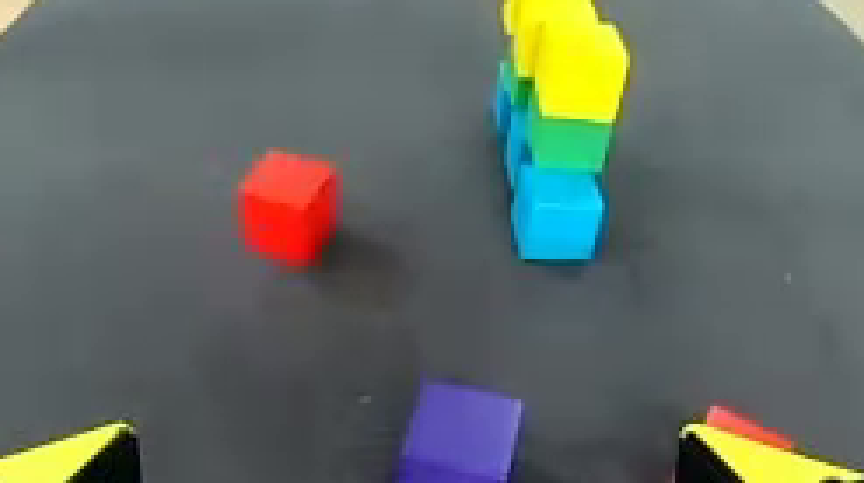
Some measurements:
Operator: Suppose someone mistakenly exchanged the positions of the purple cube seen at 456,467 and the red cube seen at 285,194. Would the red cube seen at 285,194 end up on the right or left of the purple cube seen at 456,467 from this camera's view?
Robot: right
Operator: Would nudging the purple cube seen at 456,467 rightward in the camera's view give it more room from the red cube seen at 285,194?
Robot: yes
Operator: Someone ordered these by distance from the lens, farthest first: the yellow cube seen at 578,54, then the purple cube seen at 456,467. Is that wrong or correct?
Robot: correct
